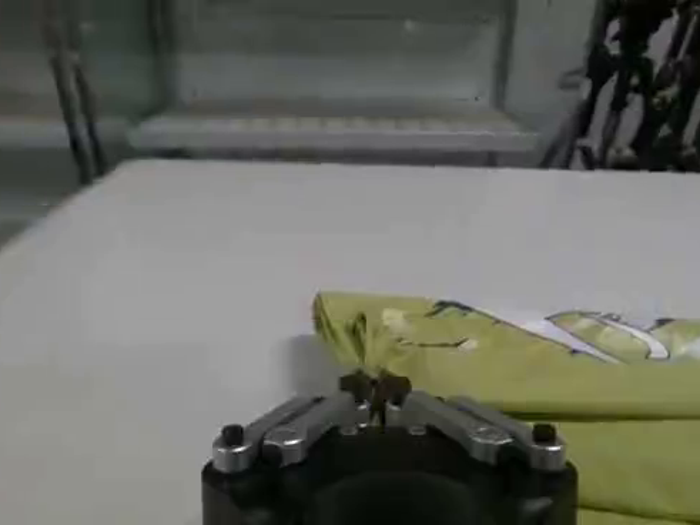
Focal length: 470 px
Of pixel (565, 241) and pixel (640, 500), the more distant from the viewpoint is pixel (565, 241).
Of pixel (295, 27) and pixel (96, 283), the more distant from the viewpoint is pixel (295, 27).
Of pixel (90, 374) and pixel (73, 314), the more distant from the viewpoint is pixel (73, 314).
